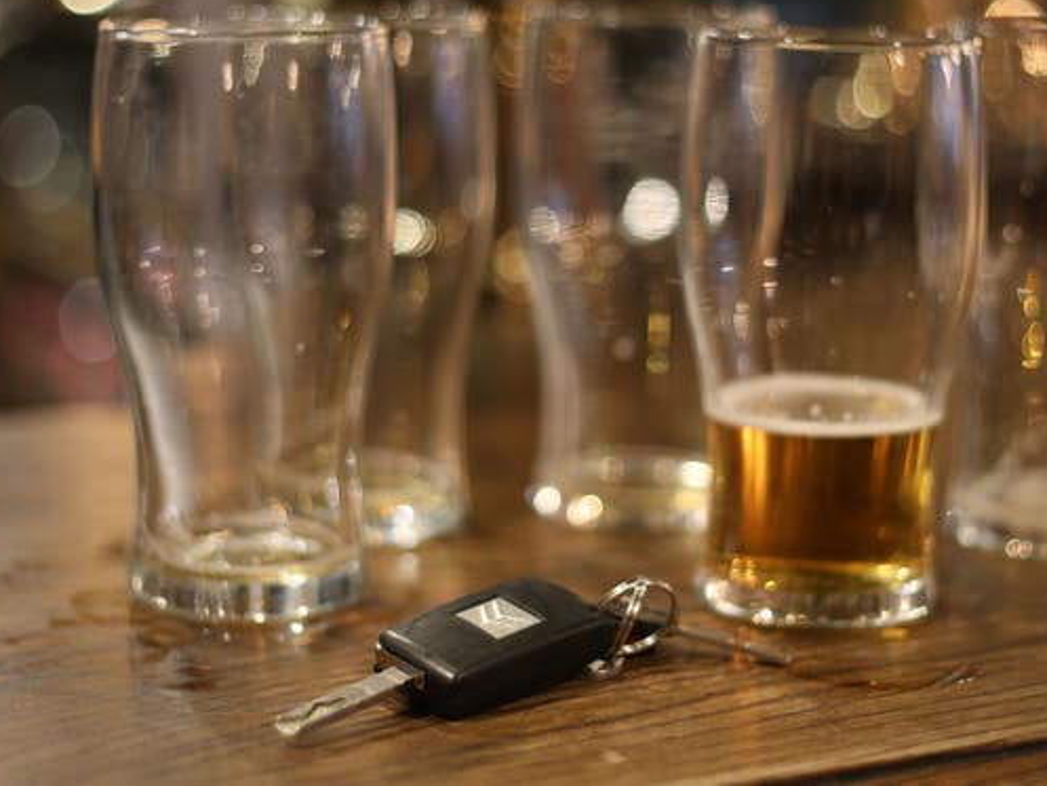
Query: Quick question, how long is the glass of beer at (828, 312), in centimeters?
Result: I'd guess 14.7cm.
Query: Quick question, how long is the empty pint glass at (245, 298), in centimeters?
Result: I'd guess 15.0cm.
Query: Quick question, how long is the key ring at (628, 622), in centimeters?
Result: I'd guess 2.6cm.
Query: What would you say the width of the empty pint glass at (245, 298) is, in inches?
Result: Close to 2.7in.
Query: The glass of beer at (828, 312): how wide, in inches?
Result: I'd put it at 2.7in.
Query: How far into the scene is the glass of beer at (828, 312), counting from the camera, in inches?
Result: 31.1in from the camera.
